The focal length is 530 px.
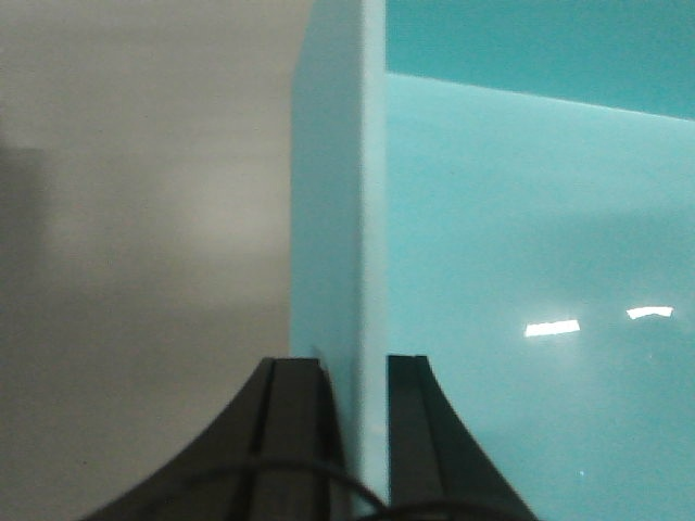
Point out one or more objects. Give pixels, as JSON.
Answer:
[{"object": "blue bin", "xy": [521, 217]}]

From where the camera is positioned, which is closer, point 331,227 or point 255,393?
point 255,393

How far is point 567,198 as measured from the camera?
0.218 metres

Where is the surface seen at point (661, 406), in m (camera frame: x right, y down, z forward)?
(0.132, 0.068, 0.218)

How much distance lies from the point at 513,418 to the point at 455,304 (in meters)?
0.050

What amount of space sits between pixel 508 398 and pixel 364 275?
151mm

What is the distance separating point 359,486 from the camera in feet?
0.253

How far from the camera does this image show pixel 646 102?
0.751ft

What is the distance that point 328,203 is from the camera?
0.139m

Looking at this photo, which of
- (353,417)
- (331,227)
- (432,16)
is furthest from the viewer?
(432,16)

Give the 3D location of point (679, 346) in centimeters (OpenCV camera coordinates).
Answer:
(14.1, 4.5, 22.2)

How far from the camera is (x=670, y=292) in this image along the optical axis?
8.84 inches

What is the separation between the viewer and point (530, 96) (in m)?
0.226

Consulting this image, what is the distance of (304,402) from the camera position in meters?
0.092

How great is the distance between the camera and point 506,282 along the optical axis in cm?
21.7

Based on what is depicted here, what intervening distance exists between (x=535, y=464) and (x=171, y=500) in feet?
0.622

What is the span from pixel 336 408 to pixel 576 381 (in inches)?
6.13

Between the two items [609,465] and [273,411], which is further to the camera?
[609,465]
